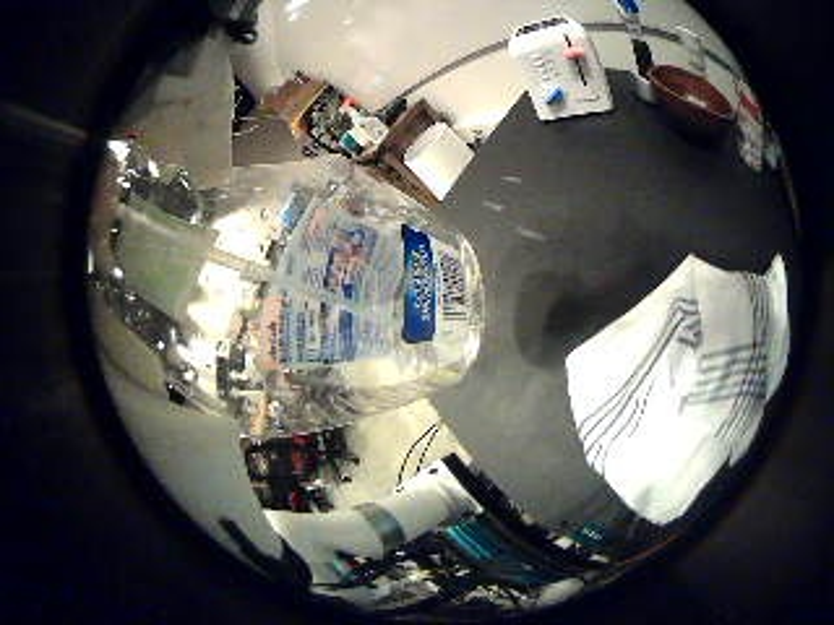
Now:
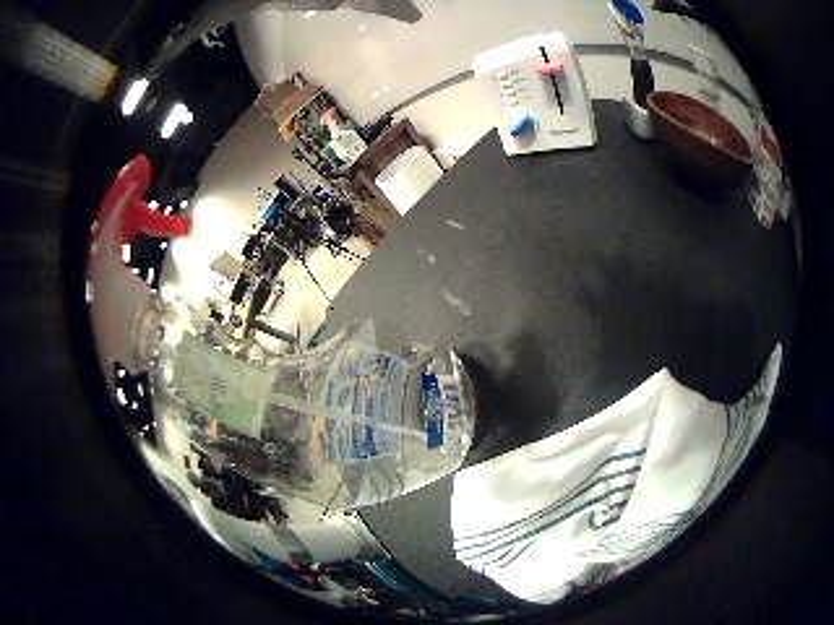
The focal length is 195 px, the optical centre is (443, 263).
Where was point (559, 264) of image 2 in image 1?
[602, 199]
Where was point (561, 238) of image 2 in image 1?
[600, 181]
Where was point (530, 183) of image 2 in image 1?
[566, 143]
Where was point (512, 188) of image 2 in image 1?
[552, 148]
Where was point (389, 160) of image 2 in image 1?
[412, 139]
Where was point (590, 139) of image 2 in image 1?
[608, 105]
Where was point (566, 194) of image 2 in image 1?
[597, 149]
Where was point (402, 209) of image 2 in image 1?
[432, 184]
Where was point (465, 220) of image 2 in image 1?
[517, 176]
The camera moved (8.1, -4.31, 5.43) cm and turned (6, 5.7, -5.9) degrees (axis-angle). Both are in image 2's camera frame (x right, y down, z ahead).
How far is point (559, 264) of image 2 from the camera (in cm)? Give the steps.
Same point in image 1: (602, 199)
Lens distortion: too large to triangulate
Estimated depth ≈ 18.5 cm
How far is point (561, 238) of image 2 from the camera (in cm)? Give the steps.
Same point in image 1: (600, 181)
Lens distortion: too large to triangulate
Estimated depth ≈ 19.8 cm
